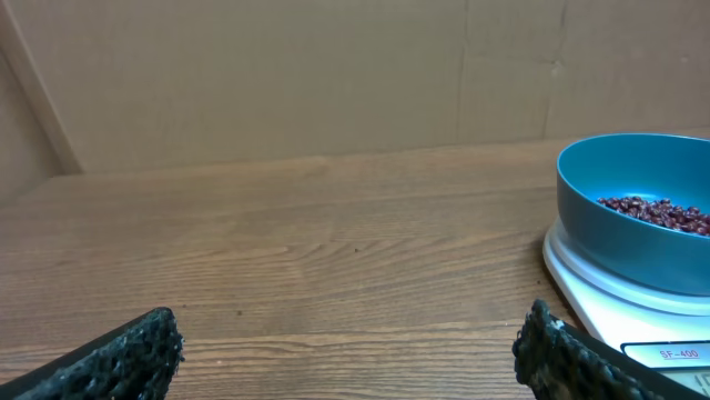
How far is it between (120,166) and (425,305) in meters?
0.595

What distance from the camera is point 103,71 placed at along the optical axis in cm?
55.3

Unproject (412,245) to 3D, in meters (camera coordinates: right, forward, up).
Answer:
(0.059, 0.388, -0.047)

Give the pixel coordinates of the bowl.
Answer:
(638,211)

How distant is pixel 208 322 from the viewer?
0.318 m

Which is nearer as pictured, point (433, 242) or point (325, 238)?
point (433, 242)

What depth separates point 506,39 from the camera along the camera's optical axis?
537 millimetres

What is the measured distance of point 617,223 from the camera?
0.239 metres

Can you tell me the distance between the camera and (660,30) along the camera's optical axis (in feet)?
1.751

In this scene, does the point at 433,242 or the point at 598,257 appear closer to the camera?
the point at 598,257

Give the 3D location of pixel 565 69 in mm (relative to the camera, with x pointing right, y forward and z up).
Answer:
(326, 559, 206)

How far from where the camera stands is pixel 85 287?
37.4cm

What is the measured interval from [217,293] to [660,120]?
28.86 inches

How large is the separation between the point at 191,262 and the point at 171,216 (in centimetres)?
12.6

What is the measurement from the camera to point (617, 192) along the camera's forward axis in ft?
1.152

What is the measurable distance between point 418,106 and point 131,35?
44.7 centimetres

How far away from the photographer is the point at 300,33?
1.736ft

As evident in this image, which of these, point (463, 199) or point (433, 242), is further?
point (463, 199)
